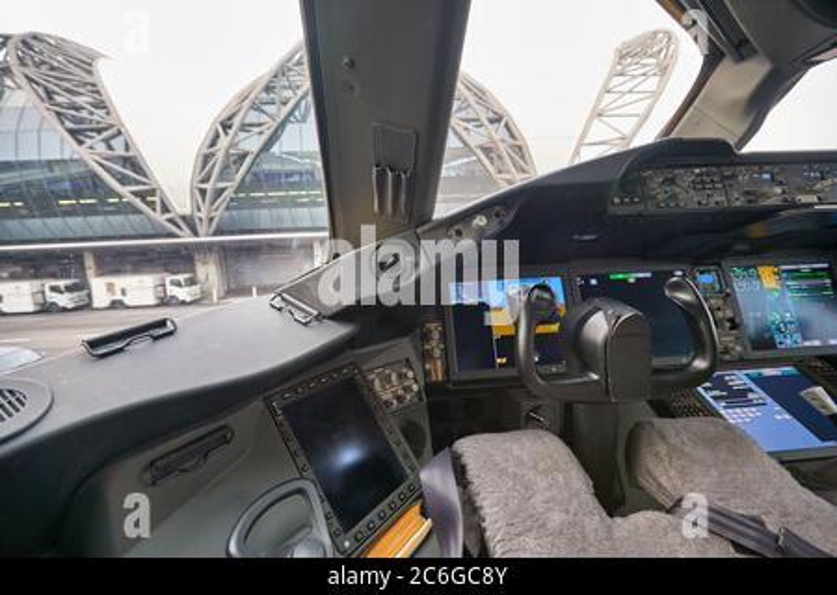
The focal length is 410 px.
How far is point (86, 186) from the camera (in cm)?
91.4
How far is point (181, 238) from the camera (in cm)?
103.3
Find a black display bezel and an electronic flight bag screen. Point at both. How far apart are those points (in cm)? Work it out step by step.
Black display bezel: pixel (307, 473), depth ~ 69.5 cm
Electronic flight bag screen: pixel (346, 450), depth ~ 75.3 cm
Difference across the image ~ 5.8 cm
Depth difference = 75.3 - 69.5 = 5.8 cm
Distance = sqrt(difference across the image**2 + depth difference**2) = sqrt(5.8**2 + 5.8**2) = 8.2 cm
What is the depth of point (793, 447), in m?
0.922
